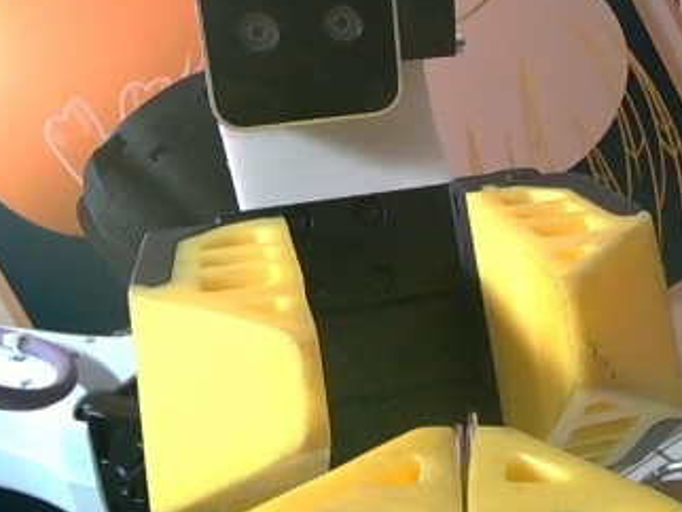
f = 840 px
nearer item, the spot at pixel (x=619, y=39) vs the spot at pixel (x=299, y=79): The spot at pixel (x=299, y=79)
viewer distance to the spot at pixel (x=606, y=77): 82.0 cm
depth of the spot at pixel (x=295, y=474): 10.6 cm
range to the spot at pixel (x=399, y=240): 18.3 cm
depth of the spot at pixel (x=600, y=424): 12.1 cm
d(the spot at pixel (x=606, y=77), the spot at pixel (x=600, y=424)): 76.6 cm
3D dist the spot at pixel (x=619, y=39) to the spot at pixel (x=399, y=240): 72.5 cm
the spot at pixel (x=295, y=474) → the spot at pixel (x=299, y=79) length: 10.4 cm
